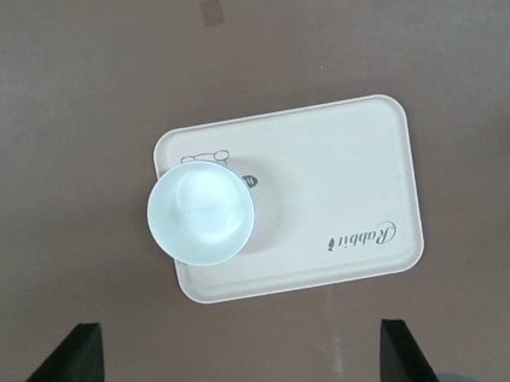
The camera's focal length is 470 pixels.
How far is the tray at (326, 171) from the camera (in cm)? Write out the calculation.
Real size ≈ 22.0 cm
Opposite edges: (275, 113), (305, 287)
Apparent size = √((305 - 275)² + (287 - 113)²) = 177 px
Depth = focal length × real size / apparent size = 470 × 22.0 / 177 = 58.4 cm
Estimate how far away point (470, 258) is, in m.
0.583
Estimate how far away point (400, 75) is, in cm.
55.9
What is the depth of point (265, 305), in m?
0.591
